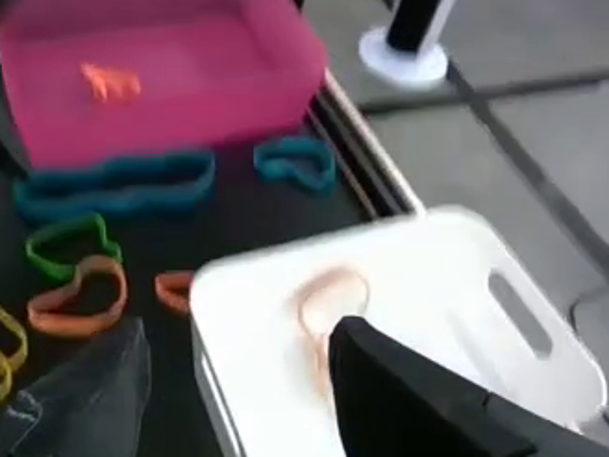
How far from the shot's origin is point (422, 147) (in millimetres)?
1887

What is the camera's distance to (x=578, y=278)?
1682 millimetres

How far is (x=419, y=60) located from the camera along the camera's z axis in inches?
83.39

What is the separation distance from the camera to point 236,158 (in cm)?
50.2

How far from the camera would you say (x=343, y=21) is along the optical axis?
2.247 metres

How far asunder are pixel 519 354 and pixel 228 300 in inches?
6.85

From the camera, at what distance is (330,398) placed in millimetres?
377

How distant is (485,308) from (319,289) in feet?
0.342

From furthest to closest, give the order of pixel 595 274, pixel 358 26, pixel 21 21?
1. pixel 358 26
2. pixel 595 274
3. pixel 21 21

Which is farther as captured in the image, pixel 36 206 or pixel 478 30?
pixel 478 30

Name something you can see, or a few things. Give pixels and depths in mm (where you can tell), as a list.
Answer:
- white basket (435,287): 409 mm
- orange band (323,304)

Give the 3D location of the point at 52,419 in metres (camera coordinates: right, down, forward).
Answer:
(-0.028, 0.021, 0.062)

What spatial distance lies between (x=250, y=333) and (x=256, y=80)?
0.667 feet

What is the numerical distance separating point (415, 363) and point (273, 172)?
16.25 inches

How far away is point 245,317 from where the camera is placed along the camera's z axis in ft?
1.157

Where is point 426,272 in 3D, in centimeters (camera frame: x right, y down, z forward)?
(7.5, 2.8, 40.3)

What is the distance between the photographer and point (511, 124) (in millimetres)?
2040

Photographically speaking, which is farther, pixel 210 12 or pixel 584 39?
pixel 584 39
